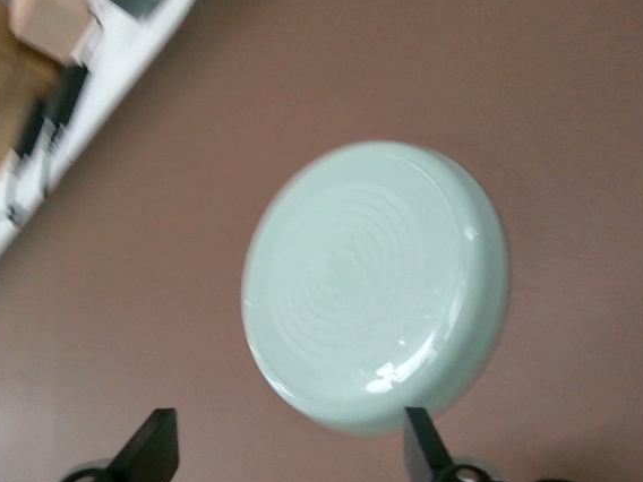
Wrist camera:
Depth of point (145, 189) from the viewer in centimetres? 48.2cm.
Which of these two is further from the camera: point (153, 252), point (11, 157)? Point (11, 157).
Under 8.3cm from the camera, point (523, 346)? No.
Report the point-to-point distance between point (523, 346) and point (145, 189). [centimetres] 41.4cm.
